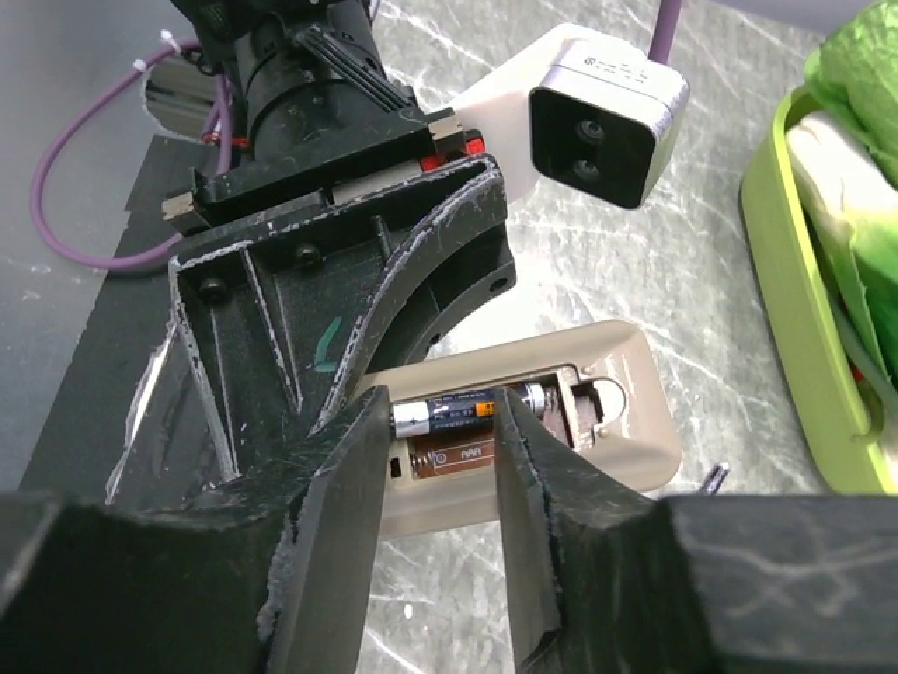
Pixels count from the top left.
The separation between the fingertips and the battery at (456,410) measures 0.5 centimeters.
